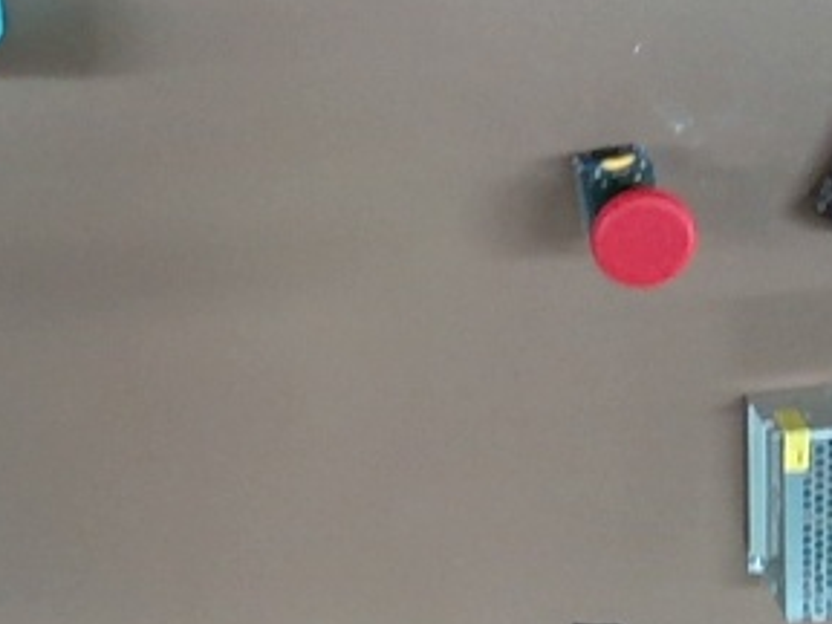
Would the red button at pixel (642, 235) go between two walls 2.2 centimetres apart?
No.
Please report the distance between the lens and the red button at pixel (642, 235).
Roughly 415 millimetres.
